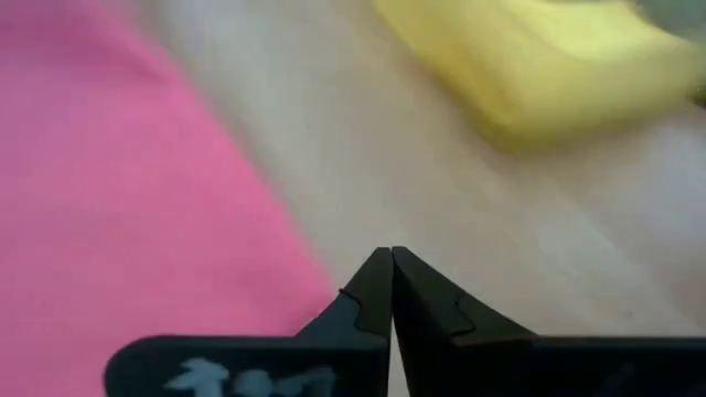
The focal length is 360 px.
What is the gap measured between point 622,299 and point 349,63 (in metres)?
0.197

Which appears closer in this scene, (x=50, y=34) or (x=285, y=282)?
(x=285, y=282)

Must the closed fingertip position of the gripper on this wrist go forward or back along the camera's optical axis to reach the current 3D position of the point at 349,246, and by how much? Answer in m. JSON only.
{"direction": "forward", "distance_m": 0.048}

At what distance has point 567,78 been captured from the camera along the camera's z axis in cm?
16.9

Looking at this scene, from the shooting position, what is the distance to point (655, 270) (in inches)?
6.62

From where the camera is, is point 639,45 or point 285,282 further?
point 639,45

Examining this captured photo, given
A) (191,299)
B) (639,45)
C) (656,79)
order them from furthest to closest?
(639,45) → (656,79) → (191,299)

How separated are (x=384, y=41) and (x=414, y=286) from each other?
0.724 ft

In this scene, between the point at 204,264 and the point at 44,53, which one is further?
the point at 44,53

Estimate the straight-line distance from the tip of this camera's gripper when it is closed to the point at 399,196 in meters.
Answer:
0.071

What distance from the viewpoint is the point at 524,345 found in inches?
1.46

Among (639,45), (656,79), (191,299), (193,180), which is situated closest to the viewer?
(191,299)

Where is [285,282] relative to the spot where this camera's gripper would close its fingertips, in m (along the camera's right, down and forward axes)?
(-0.038, 0.015, 0.035)

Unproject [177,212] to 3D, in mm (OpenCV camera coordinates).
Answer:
(-78, 5, 157)

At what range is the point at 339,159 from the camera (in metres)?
0.186

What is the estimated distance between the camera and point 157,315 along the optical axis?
0.131 meters

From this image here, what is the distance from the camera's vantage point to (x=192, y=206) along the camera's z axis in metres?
0.159

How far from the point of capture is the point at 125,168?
0.167 m

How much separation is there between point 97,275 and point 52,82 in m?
0.125

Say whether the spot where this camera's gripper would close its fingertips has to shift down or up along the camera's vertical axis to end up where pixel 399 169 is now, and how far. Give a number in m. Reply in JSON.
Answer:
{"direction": "up", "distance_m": 0.034}

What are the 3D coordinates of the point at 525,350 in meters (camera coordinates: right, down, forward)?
(0.018, 0.016, 0.037)

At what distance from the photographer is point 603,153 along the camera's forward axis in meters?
0.212

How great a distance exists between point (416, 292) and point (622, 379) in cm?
4.2

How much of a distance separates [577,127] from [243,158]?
7.30 inches

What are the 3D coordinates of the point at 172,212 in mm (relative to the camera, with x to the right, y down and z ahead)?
(-80, 5, 157)

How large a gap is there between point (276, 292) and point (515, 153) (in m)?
0.151

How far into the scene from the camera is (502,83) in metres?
0.185
